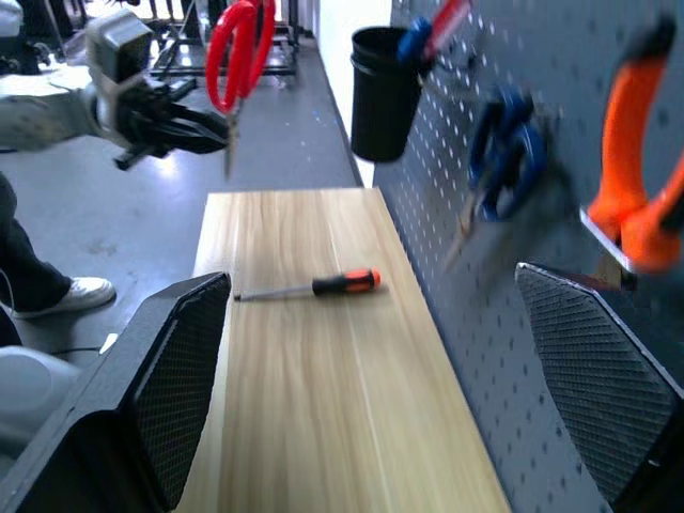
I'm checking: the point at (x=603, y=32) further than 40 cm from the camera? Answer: Nope.
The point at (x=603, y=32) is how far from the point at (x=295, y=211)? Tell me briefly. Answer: Around 50 cm, point to point.
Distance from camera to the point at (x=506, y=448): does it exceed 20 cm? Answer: Yep.
